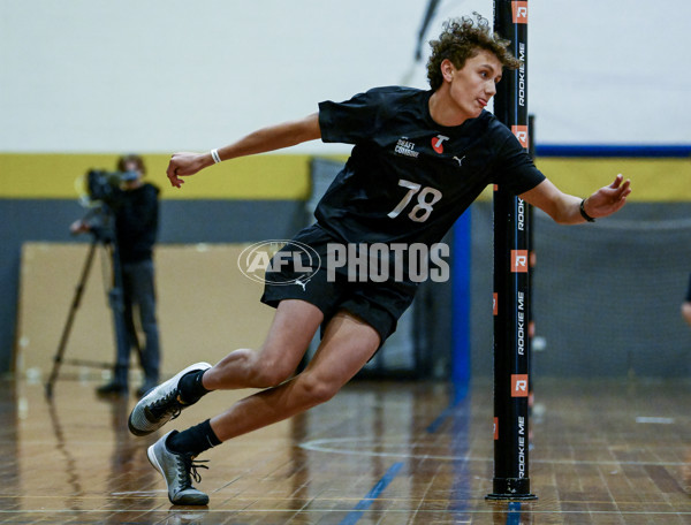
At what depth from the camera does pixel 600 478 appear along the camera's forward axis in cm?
873

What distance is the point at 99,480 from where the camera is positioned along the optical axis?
8.53 metres

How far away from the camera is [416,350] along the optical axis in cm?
2094

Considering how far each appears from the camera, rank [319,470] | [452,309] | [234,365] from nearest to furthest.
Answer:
[234,365] < [319,470] < [452,309]

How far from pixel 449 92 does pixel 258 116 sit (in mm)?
14733

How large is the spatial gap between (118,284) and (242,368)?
10.5 meters

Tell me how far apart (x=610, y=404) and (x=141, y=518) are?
988 centimetres

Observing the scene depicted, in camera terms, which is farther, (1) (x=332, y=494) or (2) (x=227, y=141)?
(2) (x=227, y=141)

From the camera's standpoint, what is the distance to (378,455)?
33.3 feet

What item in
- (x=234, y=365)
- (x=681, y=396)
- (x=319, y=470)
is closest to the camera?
(x=234, y=365)

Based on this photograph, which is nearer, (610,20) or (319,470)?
(319,470)

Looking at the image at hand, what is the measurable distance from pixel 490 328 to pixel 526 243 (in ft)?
45.3

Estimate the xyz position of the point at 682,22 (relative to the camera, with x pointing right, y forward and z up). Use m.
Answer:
(3.45, 20.72, 2.46)

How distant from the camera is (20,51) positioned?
2191 cm

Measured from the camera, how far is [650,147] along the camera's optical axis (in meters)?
18.3

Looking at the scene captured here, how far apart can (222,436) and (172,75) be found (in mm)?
14952

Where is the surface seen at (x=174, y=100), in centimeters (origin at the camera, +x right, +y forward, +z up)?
(-184, 2183, 174)

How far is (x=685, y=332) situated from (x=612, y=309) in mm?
812

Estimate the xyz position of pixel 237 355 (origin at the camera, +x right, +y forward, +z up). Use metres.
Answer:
(-0.37, 6.97, -0.32)

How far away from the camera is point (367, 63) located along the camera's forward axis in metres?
21.4

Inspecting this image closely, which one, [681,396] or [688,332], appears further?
[688,332]

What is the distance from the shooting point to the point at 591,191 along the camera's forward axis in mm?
21391

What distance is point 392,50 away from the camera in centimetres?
2136
